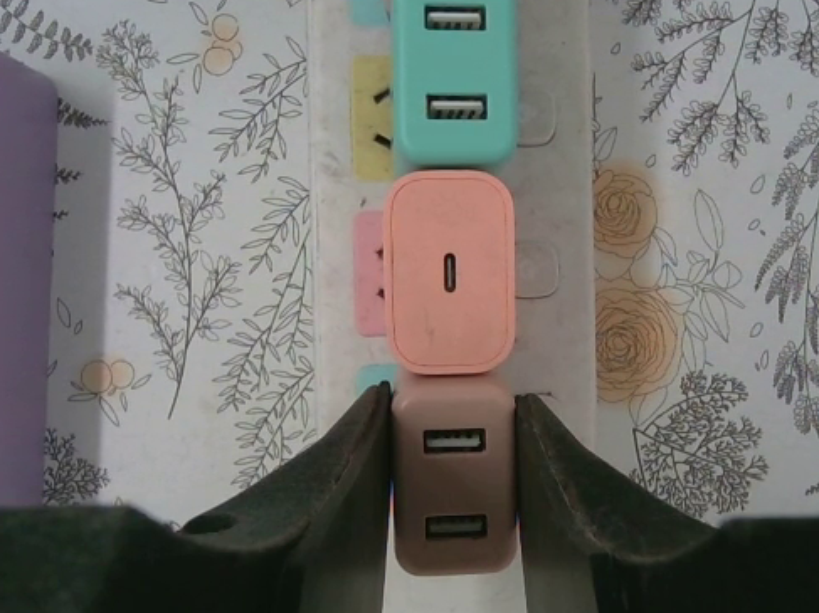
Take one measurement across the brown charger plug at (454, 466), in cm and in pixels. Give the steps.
Actual size ≈ 3.9 cm
Edges: (453, 376), (456, 572)
Size in pixels = √((456 − 453)² + (572 − 376)²) = 196 px
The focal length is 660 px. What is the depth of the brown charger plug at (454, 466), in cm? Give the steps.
Distance = focal length × actual size ÷ size in pixels = 660 × 3.9 ÷ 196 = 13.1 cm
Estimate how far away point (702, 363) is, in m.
0.22
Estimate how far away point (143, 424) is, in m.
0.21
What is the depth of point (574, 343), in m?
0.18
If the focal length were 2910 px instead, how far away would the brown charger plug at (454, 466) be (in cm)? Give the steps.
Distance = focal length × actual size ÷ size in pixels = 2910 × 3.9 ÷ 196 = 57.9 cm
